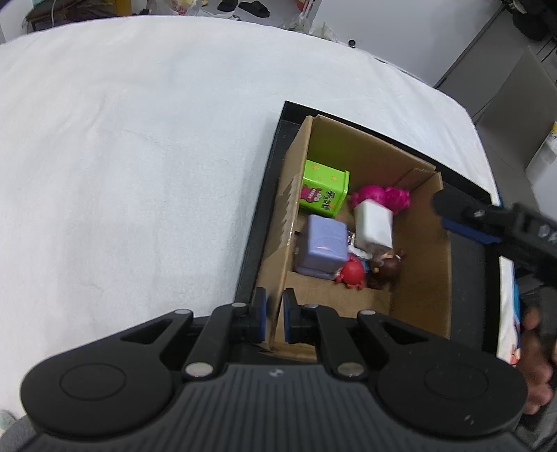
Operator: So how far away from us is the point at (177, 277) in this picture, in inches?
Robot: Approximately 9.8 in.
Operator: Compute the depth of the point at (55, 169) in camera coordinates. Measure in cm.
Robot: Approximately 25.4 cm.
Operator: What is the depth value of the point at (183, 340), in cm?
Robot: The depth is 8.2 cm.
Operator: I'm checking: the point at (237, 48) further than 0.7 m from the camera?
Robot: No
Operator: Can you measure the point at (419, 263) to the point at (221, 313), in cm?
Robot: They're about 22.1 cm apart.
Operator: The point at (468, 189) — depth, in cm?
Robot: The depth is 38.7 cm.
